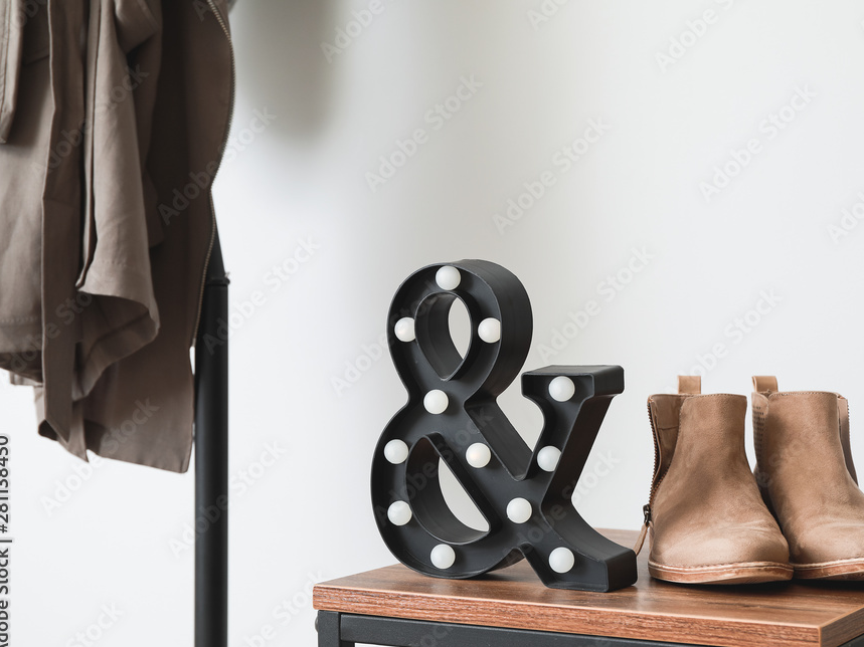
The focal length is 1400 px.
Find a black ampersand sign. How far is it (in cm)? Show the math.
Location: (488, 438)
Endpoints: (437, 266), (548, 586)
Size in the image = √((548 − 437)² + (586 − 266)²) = 339 px
Actual size ≈ 26.0 cm
Depth = focal length × actual size ÷ size in the image = 1400 × 26.0 ÷ 339 = 107.4 cm
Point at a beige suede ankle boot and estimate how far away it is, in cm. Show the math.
Location: (708, 495)
Endpoints: (680, 379), (728, 582)
Size in the image = √((728 − 680)² + (582 − 379)²) = 209 px
Actual size ≈ 15.8 cm
Depth = focal length × actual size ÷ size in the image = 1400 × 15.8 ÷ 209 = 105.8 cm
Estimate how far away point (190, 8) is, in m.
1.488
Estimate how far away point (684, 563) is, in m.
1.015
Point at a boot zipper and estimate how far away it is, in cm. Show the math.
Location: (653, 487)
Endpoints: (637, 554), (649, 405)
Size in the image = √((649 − 637)² + (554 − 405)²) = 149 px
Actual size ≈ 12.0 cm
Depth = focal length × actual size ÷ size in the image = 1400 × 12.0 ÷ 149 = 112.8 cm
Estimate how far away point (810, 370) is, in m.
1.404
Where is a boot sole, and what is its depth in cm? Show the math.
Location: (723, 573)
Endpoints: (650, 574), (792, 572)
Size in the image = √((792 − 650)² + (574 − 572)²) = 142 px
Actual size ≈ 10.0 cm
Depth = focal length × actual size ÷ size in the image = 1400 × 10.0 ÷ 142 = 98.6 cm
